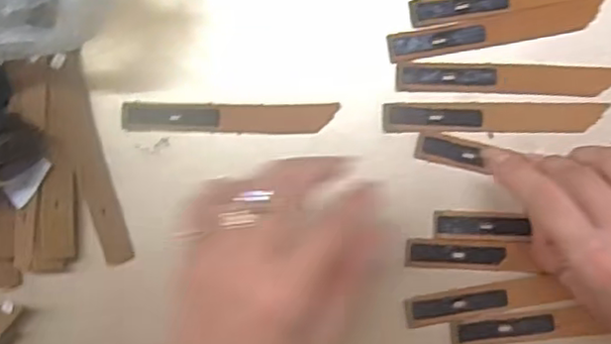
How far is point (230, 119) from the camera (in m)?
0.378
